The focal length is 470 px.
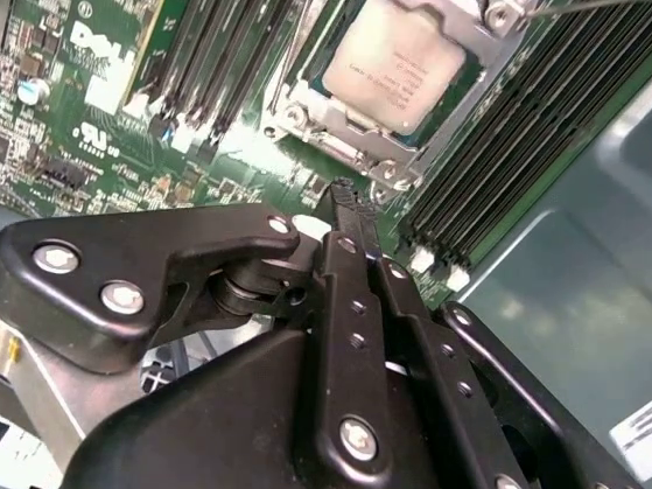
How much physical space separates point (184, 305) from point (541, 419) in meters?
0.079

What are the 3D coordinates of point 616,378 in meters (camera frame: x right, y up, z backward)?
(0.090, -0.041, -0.145)

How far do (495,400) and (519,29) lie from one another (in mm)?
137

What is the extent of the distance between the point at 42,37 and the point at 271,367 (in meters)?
0.171

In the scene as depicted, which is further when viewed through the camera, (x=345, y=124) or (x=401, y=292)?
(x=345, y=124)

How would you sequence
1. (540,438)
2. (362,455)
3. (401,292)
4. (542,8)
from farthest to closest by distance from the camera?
(542,8), (401,292), (540,438), (362,455)

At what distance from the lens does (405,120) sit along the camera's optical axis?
185mm

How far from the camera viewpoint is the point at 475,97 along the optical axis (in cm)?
18.7

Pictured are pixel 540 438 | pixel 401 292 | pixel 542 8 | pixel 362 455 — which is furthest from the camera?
pixel 542 8

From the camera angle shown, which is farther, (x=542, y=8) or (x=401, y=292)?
(x=542, y=8)

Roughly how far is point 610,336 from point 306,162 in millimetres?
130

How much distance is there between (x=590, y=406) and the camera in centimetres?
14.8

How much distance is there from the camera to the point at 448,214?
21.2 cm

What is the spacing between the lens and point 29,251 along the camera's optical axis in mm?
66

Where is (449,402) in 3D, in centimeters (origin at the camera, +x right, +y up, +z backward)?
(2.1, -2.7, -8.0)

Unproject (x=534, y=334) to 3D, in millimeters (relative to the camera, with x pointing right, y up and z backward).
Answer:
(81, -35, -182)

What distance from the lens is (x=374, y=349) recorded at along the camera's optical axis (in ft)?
0.273

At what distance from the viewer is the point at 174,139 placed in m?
0.177

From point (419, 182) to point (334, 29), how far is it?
0.238ft

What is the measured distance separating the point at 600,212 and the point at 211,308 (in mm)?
153

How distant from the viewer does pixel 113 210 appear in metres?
0.212

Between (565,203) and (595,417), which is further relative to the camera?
(565,203)

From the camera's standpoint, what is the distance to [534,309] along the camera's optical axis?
0.616 ft
